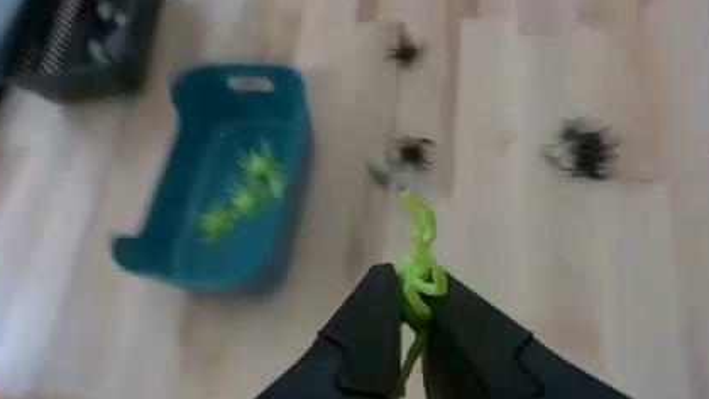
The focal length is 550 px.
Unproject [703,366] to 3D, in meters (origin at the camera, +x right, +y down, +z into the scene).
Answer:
(0.186, 0.089, 0.288)

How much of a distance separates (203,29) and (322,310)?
0.915 feet

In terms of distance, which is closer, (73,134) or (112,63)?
(112,63)

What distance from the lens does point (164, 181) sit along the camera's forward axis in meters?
0.374

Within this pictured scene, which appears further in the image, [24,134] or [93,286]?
[24,134]

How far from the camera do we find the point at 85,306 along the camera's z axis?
382 mm

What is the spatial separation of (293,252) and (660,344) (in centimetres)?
22.4

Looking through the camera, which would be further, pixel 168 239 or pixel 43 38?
pixel 43 38

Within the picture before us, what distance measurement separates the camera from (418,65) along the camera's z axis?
1.360 ft

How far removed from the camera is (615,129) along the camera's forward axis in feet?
1.176

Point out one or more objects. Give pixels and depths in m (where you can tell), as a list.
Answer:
- teal bin (224, 178): 0.398 m
- lime green spider (417, 262)

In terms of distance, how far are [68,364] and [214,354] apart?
10.4 cm

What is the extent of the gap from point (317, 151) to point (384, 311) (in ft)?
1.053

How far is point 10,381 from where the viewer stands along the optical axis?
14.48 inches

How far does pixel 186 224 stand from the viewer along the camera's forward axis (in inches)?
15.17

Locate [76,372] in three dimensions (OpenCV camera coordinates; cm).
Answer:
(-18.3, 11.4, 36.1)

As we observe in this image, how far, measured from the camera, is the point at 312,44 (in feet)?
1.465

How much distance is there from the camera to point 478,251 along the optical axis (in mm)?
342
